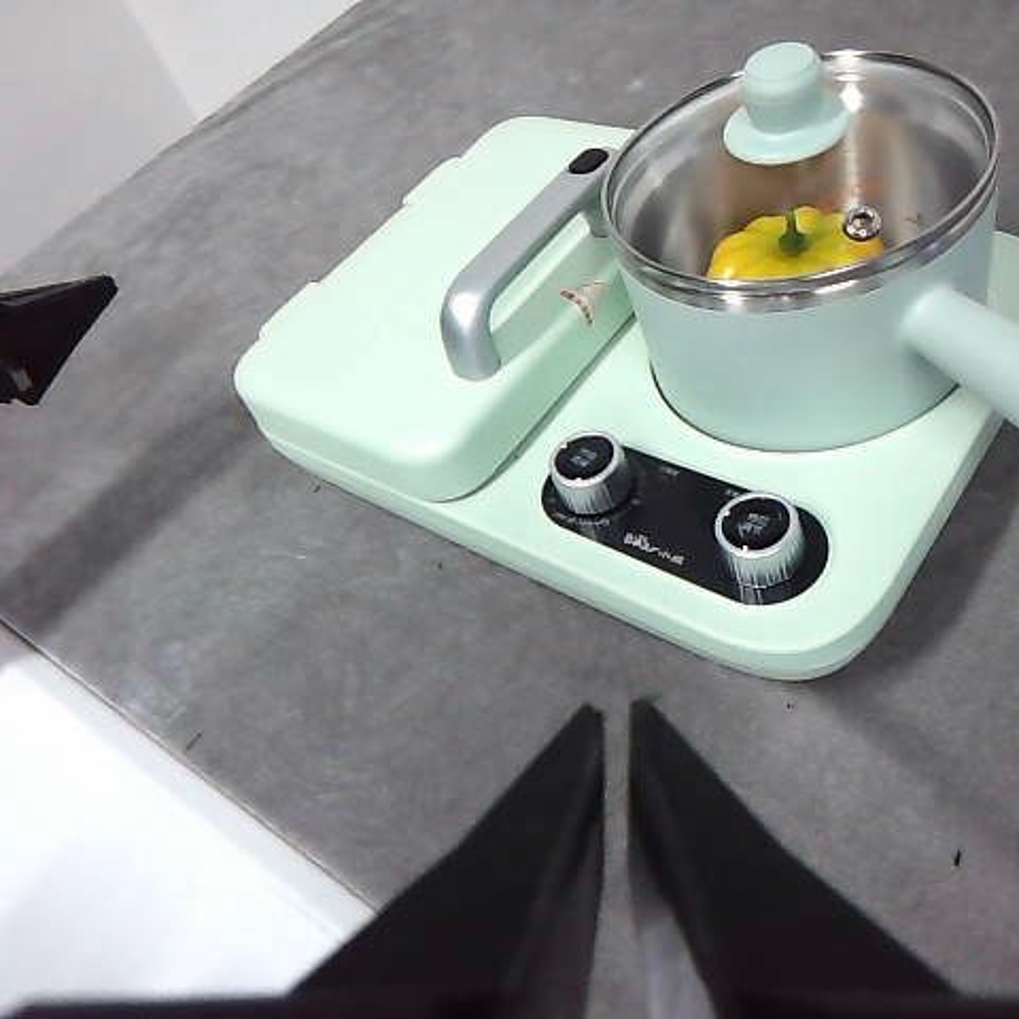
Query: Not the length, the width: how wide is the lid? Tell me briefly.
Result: A grasp on the lid requires a jaw opening of about 0.097 metres.
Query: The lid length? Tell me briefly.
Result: Tip to tip, the lid measures about 0.152 metres.
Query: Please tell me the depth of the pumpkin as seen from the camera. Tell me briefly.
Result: The z-distance from the camera to the pumpkin is 0.398 metres.
